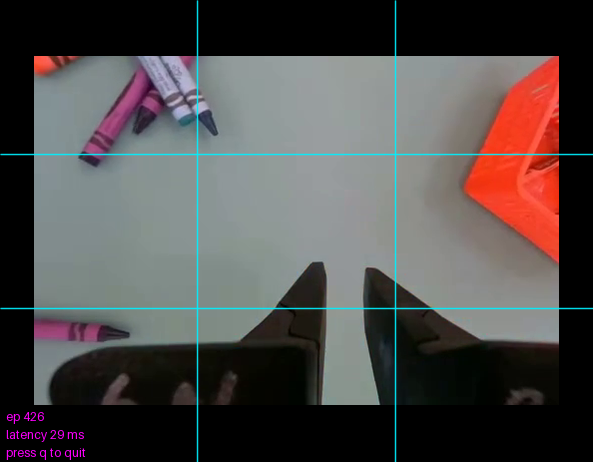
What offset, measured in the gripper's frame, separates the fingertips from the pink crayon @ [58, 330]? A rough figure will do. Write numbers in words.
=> Left: one hundred twenty-eight millimetres; down: forty millimetres; forward: twenty-four millimetres
